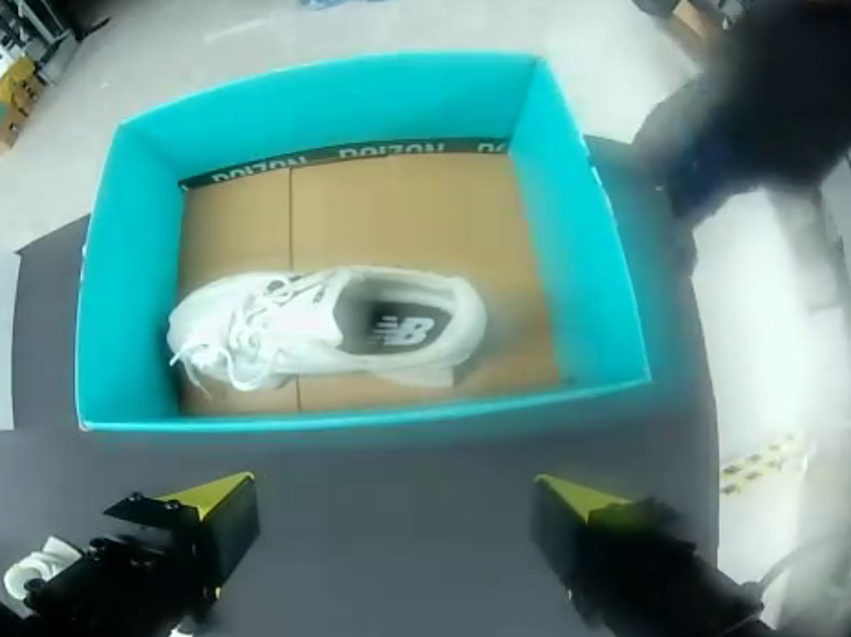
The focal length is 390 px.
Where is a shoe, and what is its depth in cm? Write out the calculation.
Position in the image: (251, 332)
Edges: (326, 272), (328, 373)
Apparent size = √((328 − 326)² + (373 − 272)²) = 101 px
Real size ≈ 7.1 cm
Distance from the camera = focal length × real size ÷ apparent size = 390 × 7.1 ÷ 101 = 27.4 cm
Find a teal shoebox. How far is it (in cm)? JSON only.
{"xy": [368, 107], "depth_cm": 31.8}
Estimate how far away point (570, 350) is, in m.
0.33
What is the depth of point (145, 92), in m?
0.50
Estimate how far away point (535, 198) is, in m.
0.35
